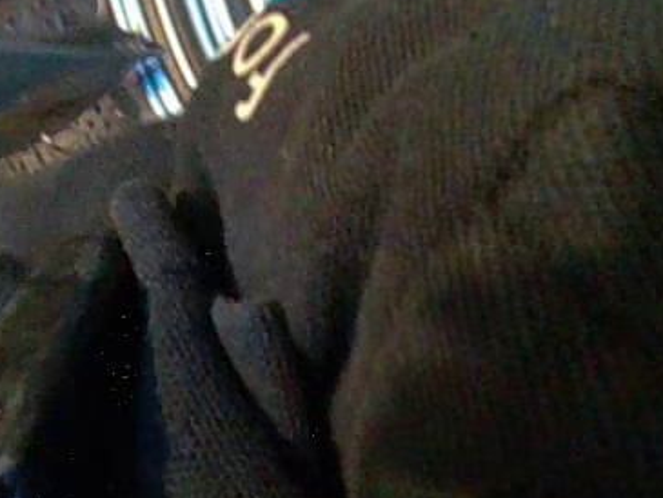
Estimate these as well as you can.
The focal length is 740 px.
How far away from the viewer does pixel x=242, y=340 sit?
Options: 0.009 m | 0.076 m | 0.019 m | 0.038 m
0.076 m

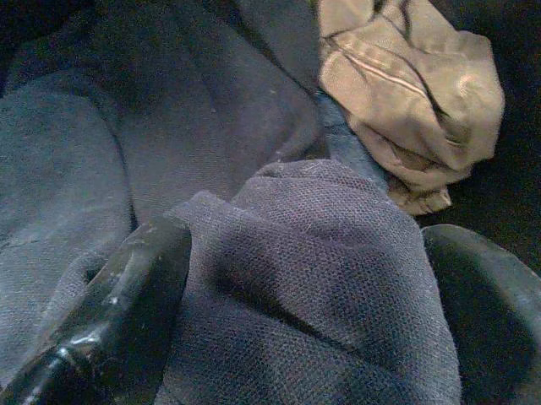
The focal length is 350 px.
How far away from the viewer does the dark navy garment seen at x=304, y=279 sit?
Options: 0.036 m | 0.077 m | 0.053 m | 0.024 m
0.077 m

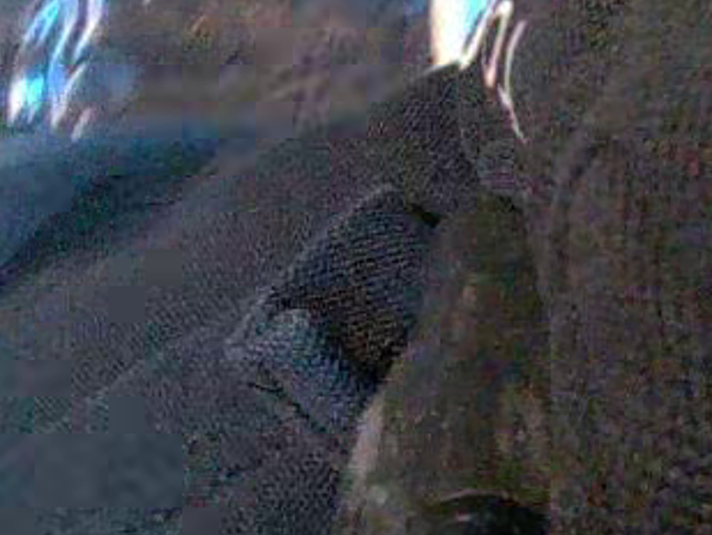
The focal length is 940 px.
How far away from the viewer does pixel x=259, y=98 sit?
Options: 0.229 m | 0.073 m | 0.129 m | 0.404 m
0.404 m

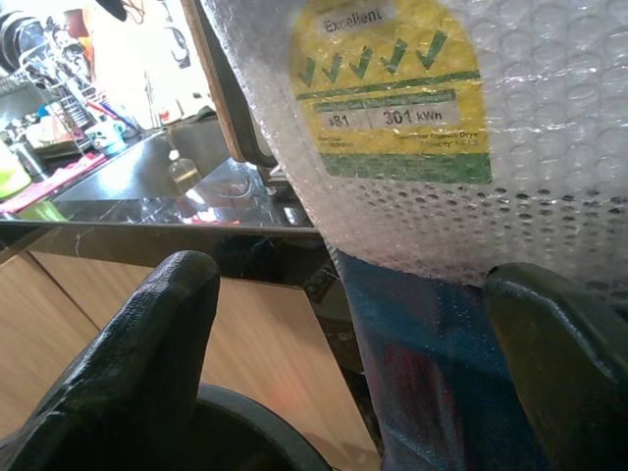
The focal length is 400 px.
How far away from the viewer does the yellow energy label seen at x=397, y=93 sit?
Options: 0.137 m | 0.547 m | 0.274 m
0.137 m

